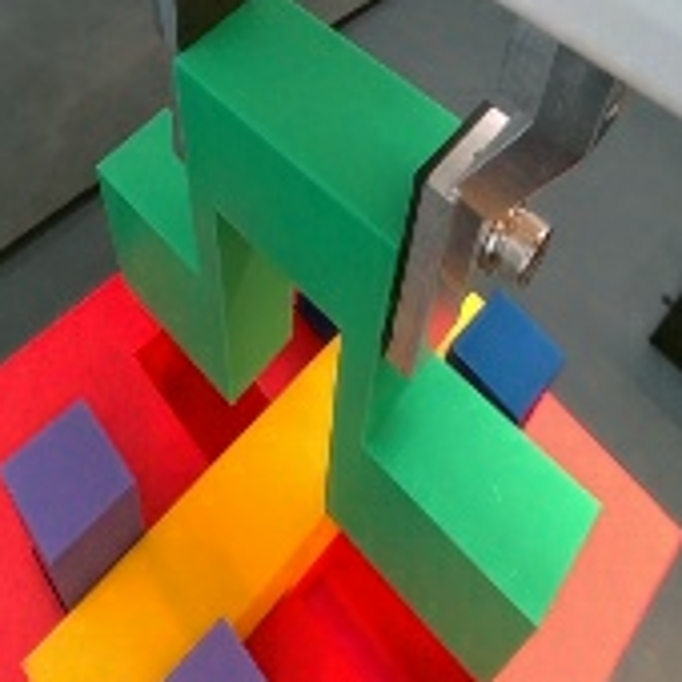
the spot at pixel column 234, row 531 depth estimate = 8.2 inches
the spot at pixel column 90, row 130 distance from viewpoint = 14.3 inches
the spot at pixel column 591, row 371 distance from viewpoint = 14.6 inches
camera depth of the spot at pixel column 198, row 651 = 6.4 inches
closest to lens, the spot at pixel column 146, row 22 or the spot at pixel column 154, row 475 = the spot at pixel column 154, row 475
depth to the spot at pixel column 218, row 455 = 11.9 inches
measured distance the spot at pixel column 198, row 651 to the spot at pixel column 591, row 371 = 11.0 inches
